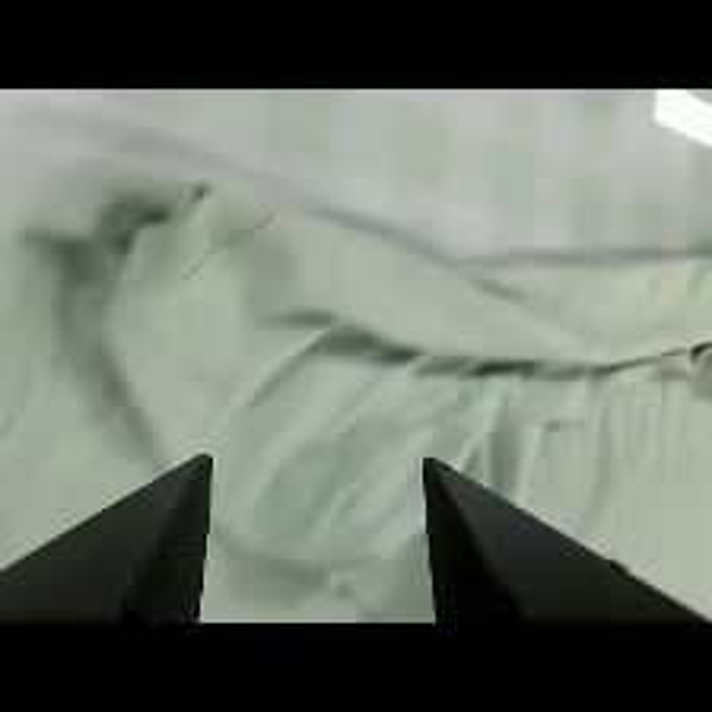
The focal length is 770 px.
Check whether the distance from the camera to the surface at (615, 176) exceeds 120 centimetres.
No
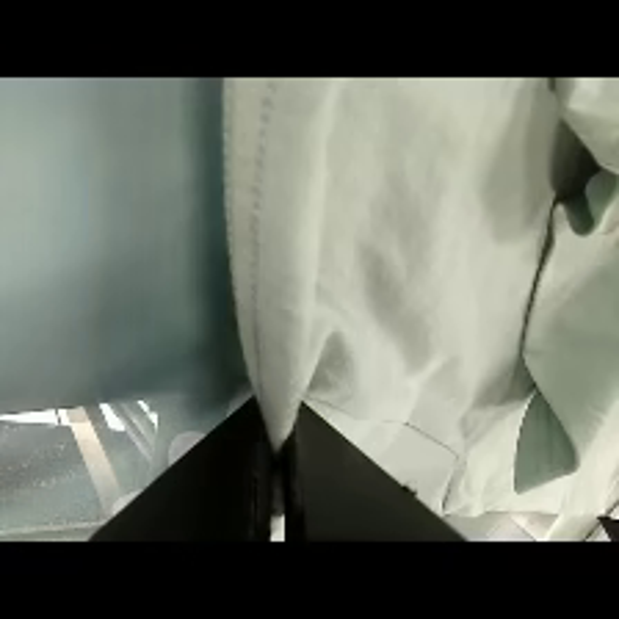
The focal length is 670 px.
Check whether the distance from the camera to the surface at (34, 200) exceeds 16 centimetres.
No
